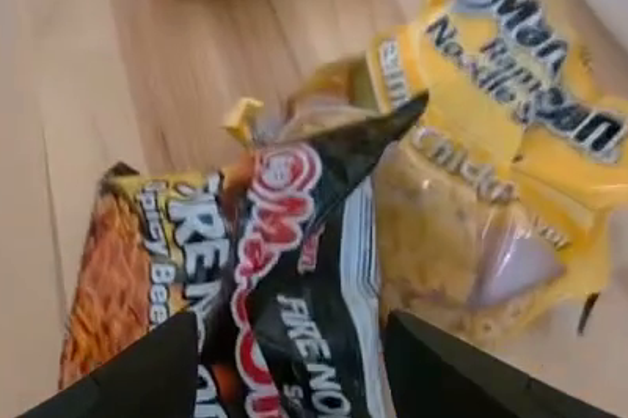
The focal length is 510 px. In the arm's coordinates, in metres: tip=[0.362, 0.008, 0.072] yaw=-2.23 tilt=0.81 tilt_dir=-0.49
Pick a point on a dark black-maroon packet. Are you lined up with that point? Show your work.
Dark black-maroon packet: pixel (295, 316)
Going straight down, the gripper lands at: (299, 349)
Gap right in the picture: about -0.001 m
Gap up in the picture: about 0.008 m
Picture right, in the arm's axes = (cos(yaw), sin(yaw)) = (cos(-2.23), sin(-2.23)) = (-0.612, -0.790)
Picture up, in the arm's axes = (-sin(yaw), cos(yaw)) = (0.790, -0.612)
Move = gap right * picture right + gap up * picture up = -0.001 * (-0.612, -0.790) + 0.008 * (0.790, -0.612) = (0.007, -0.004) m
New position = tip + move = (0.362, 0.008) + (0.007, -0.004) = (0.369, 0.004) m
Length of the move = sqrt(0.007^2 + (-0.004)^2) = 0.008 m
Lined up (within 0.02 m)? 0.008 < 0.02, so yes
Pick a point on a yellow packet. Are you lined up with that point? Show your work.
Yellow packet: pixel (507, 167)
Going straight down, the gripper lands at: (299, 349)
Gap right in the picture: about 0.064 m
Gap up in the picture: about 0.058 m
Picture right, in the arm's axes = (cos(yaw), sin(yaw)) = (cos(-2.23), sin(-2.23)) = (-0.612, -0.790)
Picture up, in the arm's axes = (-sin(yaw), cos(yaw)) = (0.790, -0.612)
Move = gap right * picture right + gap up * picture up = 0.064 * (-0.612, -0.790) + 0.058 * (0.790, -0.612) = (0.007, -0.086) m
New position = tip + move = (0.362, 0.008) + (0.007, -0.086) = (0.369, -0.078) m
Length of the move = sqrt(0.007^2 + (-0.086)^2) = 0.086 m
Lined up (within 0.02 m)? 0.086 >= 0.02, so no
